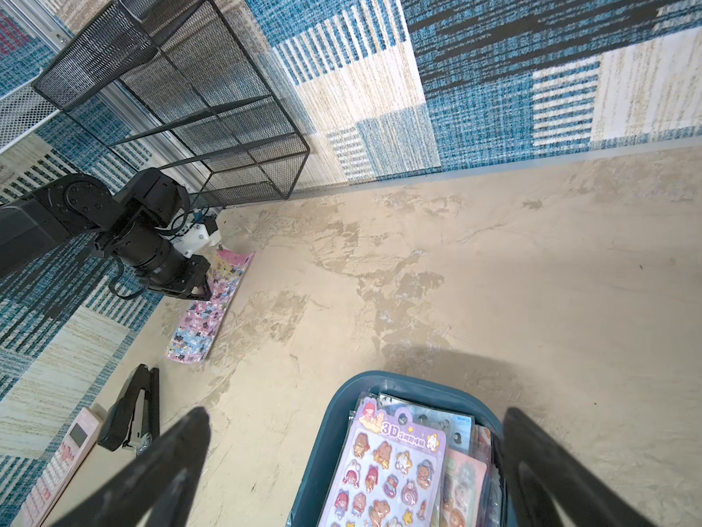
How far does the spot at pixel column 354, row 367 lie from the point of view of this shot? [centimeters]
37.9cm.
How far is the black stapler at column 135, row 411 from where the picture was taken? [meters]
0.483m.
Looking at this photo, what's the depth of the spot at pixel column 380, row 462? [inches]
10.8in.
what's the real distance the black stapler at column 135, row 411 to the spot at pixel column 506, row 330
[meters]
0.562m.
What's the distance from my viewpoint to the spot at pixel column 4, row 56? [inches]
20.9in.
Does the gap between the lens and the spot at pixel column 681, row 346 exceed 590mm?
No.
